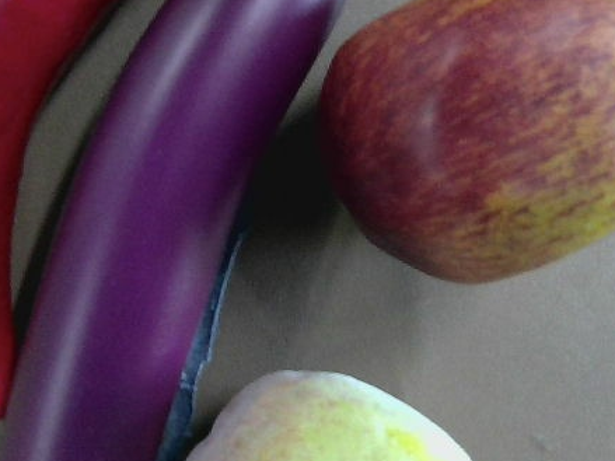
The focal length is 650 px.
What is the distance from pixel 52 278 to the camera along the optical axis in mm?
152

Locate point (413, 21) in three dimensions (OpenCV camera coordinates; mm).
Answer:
(22, -43, 134)

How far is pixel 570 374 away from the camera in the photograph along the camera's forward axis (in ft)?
0.678

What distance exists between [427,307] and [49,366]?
108 mm

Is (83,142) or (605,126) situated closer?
(605,126)

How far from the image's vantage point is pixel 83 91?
0.179 m

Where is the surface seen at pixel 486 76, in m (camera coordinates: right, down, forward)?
(0.034, -0.030, 0.126)

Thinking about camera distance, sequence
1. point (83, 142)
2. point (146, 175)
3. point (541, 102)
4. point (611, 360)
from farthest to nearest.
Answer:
1. point (611, 360)
2. point (83, 142)
3. point (146, 175)
4. point (541, 102)

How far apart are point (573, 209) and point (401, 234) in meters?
0.034

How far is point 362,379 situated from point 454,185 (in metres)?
0.084

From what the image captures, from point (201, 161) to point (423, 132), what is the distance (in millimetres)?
52

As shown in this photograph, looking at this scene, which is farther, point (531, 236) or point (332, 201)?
point (332, 201)

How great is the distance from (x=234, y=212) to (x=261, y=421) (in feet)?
0.166

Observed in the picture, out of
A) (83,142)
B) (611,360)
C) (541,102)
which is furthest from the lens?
(611,360)

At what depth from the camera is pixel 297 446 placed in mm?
136

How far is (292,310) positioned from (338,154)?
60 millimetres

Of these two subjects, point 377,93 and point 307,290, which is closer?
point 377,93

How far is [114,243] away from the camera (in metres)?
0.147

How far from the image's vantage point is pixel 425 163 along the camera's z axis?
0.431ft

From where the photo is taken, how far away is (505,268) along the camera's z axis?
14.3 centimetres

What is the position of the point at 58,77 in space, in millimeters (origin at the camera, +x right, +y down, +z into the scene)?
(-67, -41, 168)

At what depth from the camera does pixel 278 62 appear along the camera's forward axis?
15.5 cm

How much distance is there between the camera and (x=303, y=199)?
0.627 ft
